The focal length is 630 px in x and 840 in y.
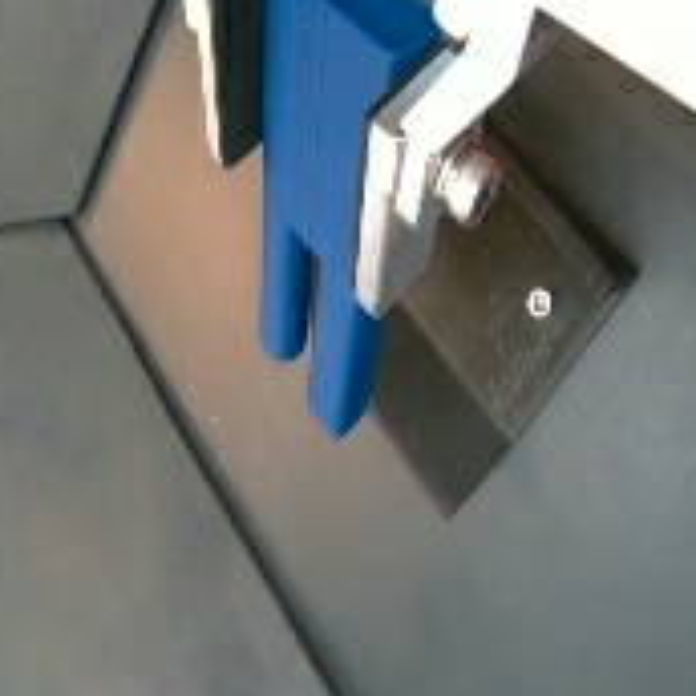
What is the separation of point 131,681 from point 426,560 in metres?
0.171

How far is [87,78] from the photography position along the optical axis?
0.396 m

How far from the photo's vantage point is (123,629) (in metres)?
0.353

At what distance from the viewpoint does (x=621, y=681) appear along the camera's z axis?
0.287 meters

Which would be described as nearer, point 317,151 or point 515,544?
point 317,151

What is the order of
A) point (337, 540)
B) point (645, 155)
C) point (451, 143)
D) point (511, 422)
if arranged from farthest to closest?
point (337, 540) > point (511, 422) > point (645, 155) > point (451, 143)

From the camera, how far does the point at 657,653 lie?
27.9 centimetres

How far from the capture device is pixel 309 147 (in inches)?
5.48

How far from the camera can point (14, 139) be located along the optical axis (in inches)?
16.06

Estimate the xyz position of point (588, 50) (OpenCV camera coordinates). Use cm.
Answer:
(10.1, -9.5, 27.4)

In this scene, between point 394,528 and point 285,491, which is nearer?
point 394,528

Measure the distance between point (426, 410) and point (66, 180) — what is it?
0.287 metres

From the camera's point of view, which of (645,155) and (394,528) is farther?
(394,528)

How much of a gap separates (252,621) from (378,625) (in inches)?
2.82

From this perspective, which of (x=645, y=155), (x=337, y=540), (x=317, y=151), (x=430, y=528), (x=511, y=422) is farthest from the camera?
(x=337, y=540)

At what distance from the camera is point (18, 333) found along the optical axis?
411mm

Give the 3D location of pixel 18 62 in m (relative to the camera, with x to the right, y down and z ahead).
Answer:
(-0.215, -0.140, 0.387)

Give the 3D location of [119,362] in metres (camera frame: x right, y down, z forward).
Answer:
(-0.152, 0.007, 0.408)

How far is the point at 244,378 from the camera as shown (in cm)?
37.8

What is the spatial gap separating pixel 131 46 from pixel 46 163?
0.297 feet

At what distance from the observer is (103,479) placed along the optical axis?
0.381 meters

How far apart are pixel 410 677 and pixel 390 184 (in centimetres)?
27.4

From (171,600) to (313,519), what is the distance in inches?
3.53
